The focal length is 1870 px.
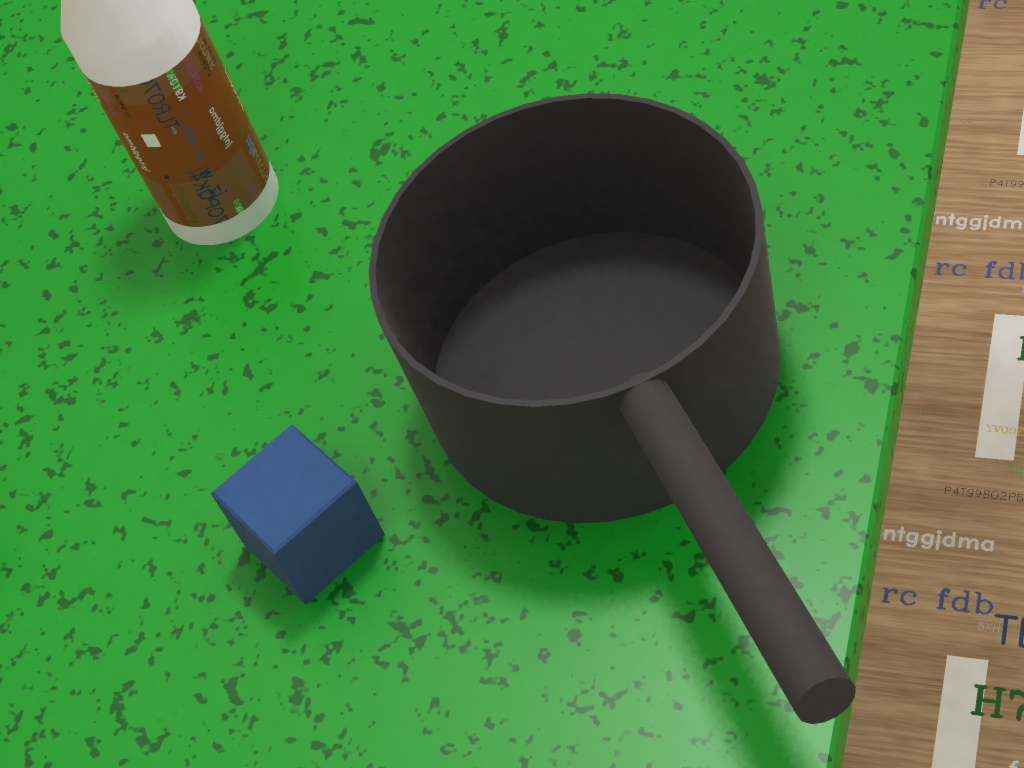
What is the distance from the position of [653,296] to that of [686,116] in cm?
9.9

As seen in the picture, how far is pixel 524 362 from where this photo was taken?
87.5 centimetres

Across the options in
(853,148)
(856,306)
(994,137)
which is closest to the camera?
(856,306)

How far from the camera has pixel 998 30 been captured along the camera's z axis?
1.826 metres

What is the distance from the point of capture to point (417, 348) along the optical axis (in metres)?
0.858

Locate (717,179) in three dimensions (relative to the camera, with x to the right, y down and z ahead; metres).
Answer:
(0.091, -0.091, 0.832)

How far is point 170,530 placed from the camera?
869 millimetres

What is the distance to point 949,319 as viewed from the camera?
5.390 ft

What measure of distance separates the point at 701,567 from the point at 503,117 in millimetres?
220

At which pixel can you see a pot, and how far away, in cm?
[592,301], 88.7 cm

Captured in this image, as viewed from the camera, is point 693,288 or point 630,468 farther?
point 693,288

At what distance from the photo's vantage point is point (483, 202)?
0.874 metres

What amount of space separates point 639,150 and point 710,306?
0.080 meters

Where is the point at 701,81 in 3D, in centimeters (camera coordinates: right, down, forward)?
(9.7, -15.5, 96.0)

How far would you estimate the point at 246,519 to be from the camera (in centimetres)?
80.4

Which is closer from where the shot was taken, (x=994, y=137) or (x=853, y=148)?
(x=853, y=148)

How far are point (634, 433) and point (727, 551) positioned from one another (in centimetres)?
8.4

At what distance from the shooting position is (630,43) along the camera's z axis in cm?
98.7
